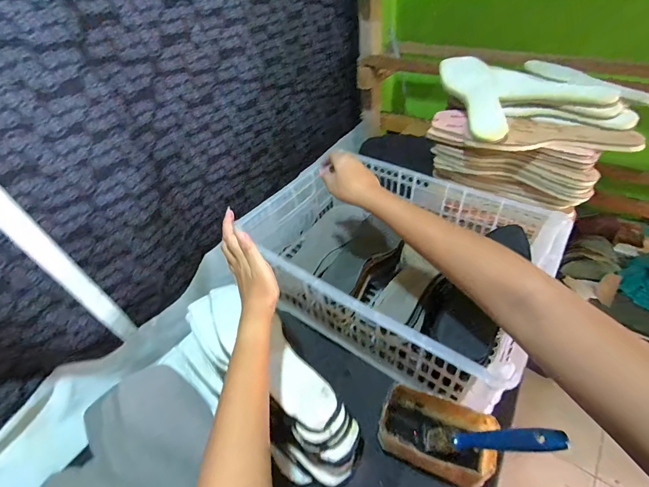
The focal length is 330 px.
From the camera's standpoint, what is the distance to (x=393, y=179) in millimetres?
647

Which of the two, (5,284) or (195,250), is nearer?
(5,284)

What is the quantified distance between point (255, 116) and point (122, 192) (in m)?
0.347

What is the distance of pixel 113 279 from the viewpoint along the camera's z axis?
561mm

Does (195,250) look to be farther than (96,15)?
Yes

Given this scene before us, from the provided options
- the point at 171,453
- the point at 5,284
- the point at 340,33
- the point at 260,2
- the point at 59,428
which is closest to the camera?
the point at 171,453

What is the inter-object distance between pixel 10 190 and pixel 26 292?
0.460 ft

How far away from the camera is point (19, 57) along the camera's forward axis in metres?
0.390

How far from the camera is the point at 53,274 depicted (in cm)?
48.3

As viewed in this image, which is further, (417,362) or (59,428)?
(59,428)

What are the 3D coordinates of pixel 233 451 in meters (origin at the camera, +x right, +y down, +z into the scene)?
(-0.072, 0.165, 0.262)

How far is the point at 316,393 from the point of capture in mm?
407

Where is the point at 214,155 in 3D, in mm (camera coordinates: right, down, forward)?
(-231, -185, 696)

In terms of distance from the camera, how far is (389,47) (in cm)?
96.7

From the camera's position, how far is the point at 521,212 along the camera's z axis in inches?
21.10

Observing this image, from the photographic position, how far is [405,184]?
2.066 ft

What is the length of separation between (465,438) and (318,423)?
6.53 inches

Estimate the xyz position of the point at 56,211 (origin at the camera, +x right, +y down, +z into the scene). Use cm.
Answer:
(-37.1, -4.4, 45.8)

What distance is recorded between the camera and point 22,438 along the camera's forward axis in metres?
0.527

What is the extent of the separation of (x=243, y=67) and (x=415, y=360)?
631 mm

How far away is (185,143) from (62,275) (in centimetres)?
30.0

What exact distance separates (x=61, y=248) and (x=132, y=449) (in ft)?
0.992

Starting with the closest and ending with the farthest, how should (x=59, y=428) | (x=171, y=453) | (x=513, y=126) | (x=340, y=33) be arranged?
(x=171, y=453) → (x=513, y=126) → (x=59, y=428) → (x=340, y=33)
